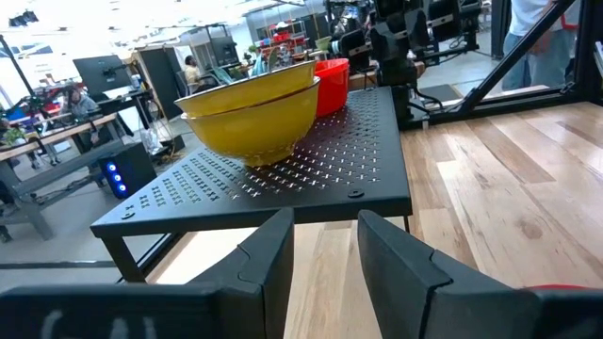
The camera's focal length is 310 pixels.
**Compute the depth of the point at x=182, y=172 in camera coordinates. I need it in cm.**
30

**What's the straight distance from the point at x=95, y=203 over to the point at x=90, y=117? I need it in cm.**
103

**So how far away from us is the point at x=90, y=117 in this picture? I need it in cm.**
333

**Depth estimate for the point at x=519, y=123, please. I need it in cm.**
63

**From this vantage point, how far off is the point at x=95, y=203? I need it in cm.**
359

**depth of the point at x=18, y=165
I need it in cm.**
332

